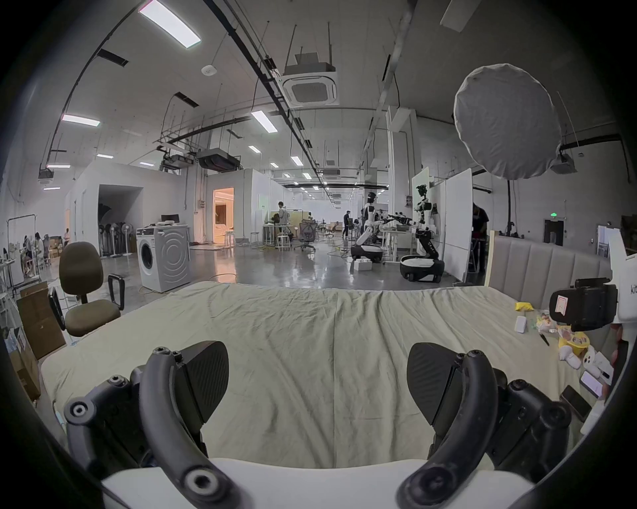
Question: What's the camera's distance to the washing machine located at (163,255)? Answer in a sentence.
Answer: The depth is 1.85 m.

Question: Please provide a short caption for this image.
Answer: Robot grippers over a bed in a workshop

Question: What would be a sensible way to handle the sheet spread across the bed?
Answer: Grip an edge and pull gently.

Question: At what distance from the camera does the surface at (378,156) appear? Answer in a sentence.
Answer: It's roughly 6.42 m from the lens.

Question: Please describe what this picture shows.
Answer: The picture shows a large indoor workspace seen past two dark gripper jaws, with a pale green sheet spread over a bed in front, and a chair, a washing machine and several robots beyond it.

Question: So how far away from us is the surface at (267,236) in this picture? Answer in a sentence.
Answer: I'd estimate 6.76 m.

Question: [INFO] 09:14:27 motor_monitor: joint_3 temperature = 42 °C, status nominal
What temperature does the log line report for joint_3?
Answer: 42 °C

